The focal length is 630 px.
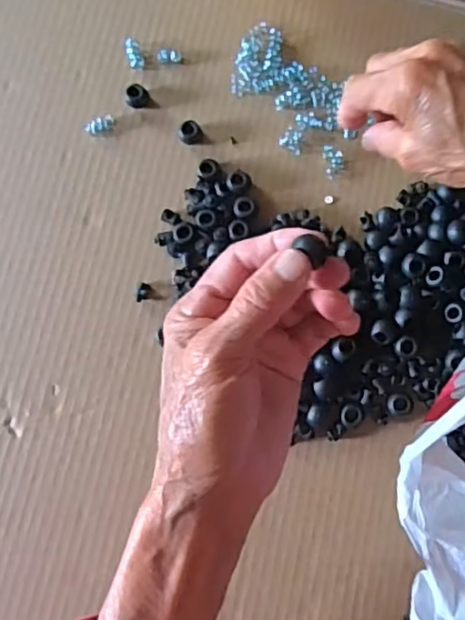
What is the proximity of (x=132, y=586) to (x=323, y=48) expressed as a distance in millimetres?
338

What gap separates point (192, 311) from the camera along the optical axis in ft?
0.93

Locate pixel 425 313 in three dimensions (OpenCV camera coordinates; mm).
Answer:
(121, 2, 375)

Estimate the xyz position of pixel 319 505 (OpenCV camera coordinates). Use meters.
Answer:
(0.055, 0.116, 0.381)

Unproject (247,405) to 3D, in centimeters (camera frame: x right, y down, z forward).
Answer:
(0.8, 3.9, 26.5)

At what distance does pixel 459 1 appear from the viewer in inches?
15.87

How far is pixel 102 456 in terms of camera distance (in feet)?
1.30

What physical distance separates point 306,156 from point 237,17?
0.363 feet

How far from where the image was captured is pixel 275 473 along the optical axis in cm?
28.5

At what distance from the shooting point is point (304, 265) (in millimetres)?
255

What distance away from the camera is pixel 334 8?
414 millimetres

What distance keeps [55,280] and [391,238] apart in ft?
0.70

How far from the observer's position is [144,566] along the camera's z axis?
0.914 ft

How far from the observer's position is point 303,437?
0.38 metres

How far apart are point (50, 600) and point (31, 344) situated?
0.481 ft

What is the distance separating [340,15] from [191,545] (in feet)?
1.13

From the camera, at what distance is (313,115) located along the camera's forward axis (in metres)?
0.40

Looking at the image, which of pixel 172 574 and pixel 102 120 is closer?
pixel 172 574

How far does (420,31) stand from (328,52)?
0.216 feet
